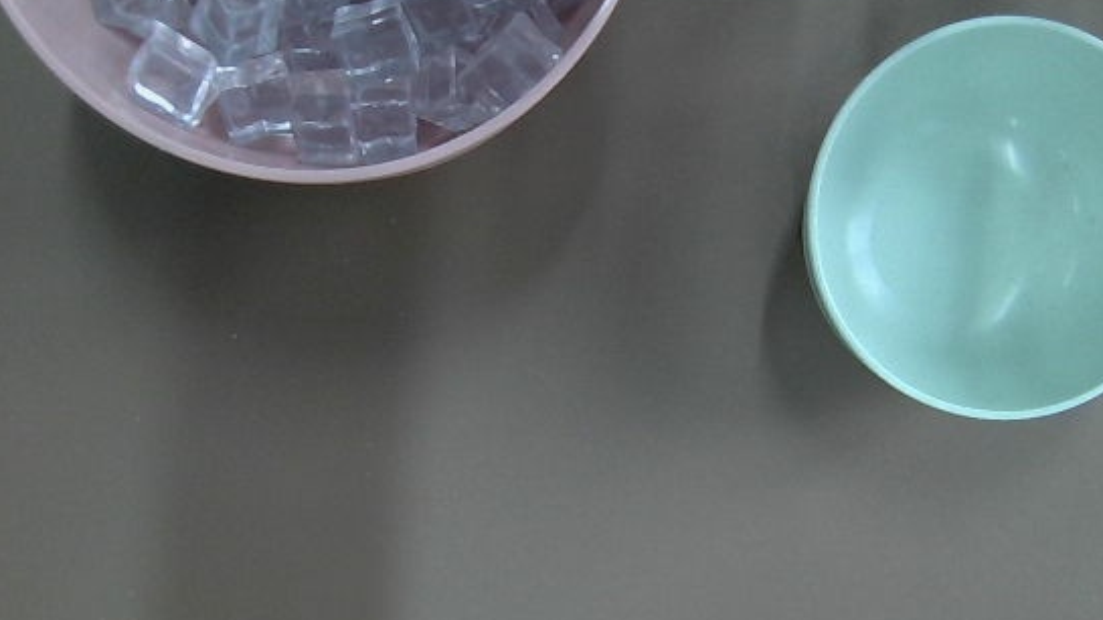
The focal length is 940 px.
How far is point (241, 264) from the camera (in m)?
0.360
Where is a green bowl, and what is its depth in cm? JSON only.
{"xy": [1002, 213], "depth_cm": 36.0}
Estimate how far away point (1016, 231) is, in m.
0.360
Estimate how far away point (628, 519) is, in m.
0.369
